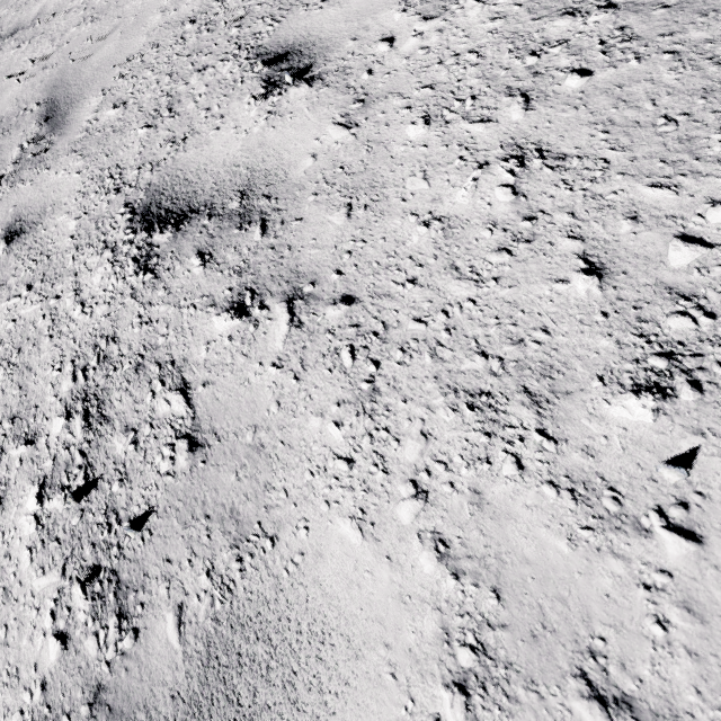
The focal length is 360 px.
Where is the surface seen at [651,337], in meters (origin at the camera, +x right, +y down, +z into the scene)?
(0.72, -0.06, 0.89)

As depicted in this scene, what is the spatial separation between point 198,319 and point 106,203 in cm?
126

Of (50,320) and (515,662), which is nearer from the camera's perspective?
(515,662)

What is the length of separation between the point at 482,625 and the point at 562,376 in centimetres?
62

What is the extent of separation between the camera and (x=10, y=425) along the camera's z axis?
1.65 meters

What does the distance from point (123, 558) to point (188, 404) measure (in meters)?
0.54

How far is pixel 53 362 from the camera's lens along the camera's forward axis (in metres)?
1.70

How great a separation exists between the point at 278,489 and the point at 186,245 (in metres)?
1.21

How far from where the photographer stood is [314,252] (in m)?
1.36

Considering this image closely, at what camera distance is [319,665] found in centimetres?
90

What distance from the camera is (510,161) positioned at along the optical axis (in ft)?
3.95

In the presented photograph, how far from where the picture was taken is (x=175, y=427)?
4.31 feet

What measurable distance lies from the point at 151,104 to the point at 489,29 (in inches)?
83.9

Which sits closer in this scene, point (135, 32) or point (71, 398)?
point (71, 398)

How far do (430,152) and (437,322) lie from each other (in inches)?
27.8

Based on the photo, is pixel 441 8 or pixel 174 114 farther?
pixel 174 114

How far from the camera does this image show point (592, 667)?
0.73m

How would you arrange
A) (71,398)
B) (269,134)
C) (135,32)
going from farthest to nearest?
(135,32) → (269,134) → (71,398)

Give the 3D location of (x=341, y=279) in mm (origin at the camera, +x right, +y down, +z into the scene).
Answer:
(-66, -284, 1271)

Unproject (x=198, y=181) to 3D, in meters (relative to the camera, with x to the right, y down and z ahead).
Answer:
(-0.82, -0.90, 1.82)

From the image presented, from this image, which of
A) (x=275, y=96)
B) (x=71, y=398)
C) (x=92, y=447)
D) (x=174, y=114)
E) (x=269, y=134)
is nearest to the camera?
(x=92, y=447)

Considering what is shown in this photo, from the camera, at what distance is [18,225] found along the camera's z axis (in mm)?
2379

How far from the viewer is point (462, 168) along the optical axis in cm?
126
